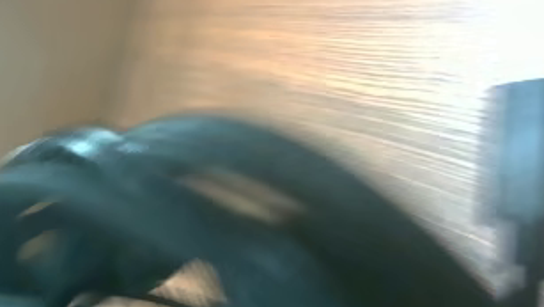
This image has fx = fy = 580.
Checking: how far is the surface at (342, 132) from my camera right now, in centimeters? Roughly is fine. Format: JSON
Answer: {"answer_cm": 37}
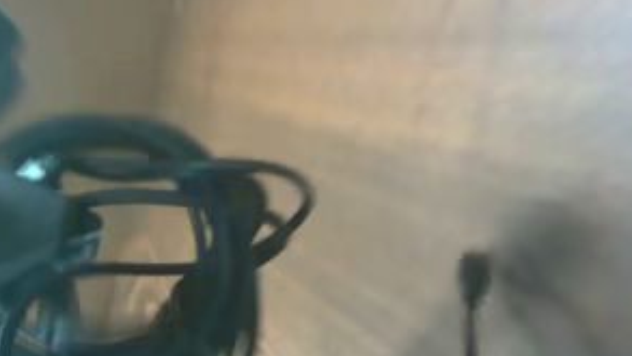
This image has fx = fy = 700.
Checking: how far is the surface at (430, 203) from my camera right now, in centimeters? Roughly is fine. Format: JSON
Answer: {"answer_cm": 30}
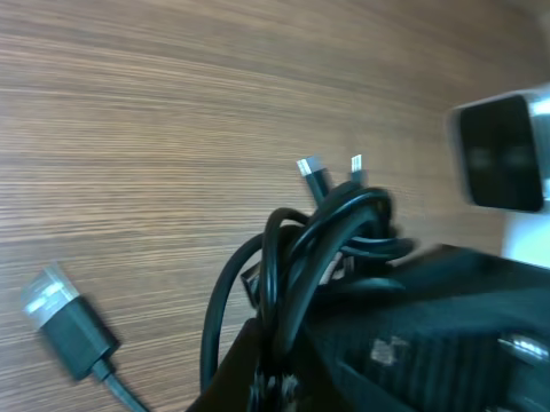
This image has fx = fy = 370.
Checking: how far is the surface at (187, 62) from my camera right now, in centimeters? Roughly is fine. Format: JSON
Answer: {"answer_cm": 33}
